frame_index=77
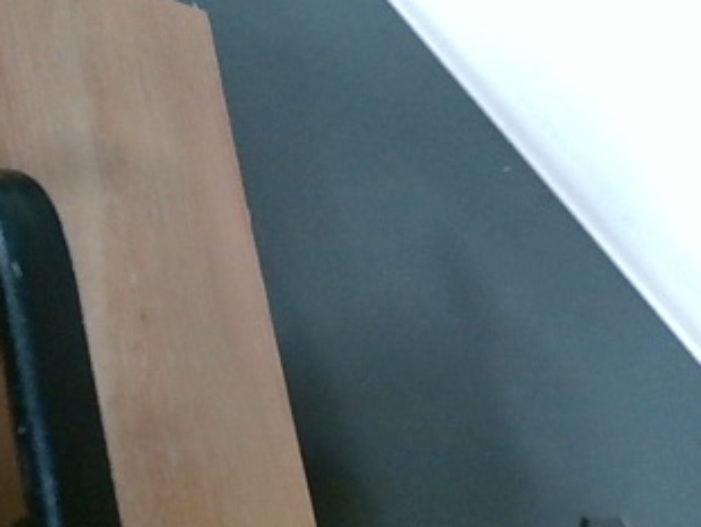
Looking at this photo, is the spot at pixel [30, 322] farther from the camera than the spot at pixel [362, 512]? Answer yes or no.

no

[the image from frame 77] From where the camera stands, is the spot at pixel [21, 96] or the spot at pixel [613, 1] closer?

the spot at pixel [21, 96]

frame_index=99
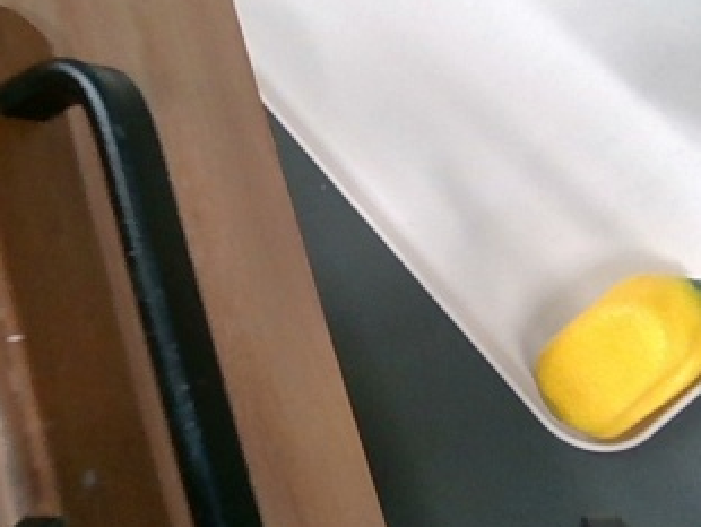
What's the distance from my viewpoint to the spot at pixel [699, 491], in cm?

about 38.5 centimetres

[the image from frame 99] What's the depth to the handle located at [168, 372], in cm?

about 15.0 centimetres

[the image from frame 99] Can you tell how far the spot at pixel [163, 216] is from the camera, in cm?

about 15.6 centimetres

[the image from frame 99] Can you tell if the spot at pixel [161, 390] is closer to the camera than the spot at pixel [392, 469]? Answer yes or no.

yes

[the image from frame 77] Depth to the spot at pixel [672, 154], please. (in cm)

about 34.8 centimetres

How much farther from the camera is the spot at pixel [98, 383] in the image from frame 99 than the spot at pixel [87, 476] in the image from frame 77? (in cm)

3.6 centimetres

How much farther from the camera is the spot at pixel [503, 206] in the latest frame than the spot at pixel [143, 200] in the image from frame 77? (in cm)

20.8 centimetres

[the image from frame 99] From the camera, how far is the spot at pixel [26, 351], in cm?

about 15.9 centimetres

